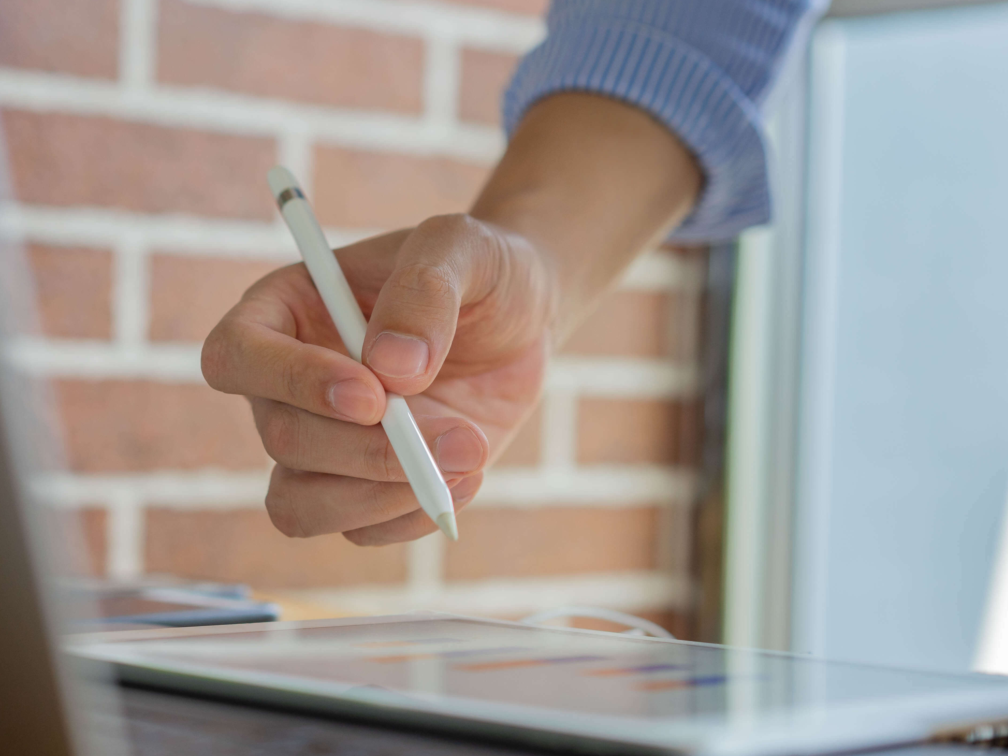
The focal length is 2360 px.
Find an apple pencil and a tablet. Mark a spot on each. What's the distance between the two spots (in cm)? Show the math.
Apple pencil: pixel (354, 339), depth: about 68.3 cm
Tablet: pixel (583, 685), depth: about 50.7 cm
Offset in the image plane: about 10.1 cm
Depth offset = 68.3 - 50.7 = 17.6 cm
Straight-line distance = sqrt(offset in the image plane^2 + depth offset^2) = sqrt(10.1^2 + 17.6^2) = 20.3 cm
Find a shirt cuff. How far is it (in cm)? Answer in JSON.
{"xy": [663, 98], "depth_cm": 77.6}
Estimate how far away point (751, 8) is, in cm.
80.6
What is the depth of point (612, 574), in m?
1.109
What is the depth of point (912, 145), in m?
1.158
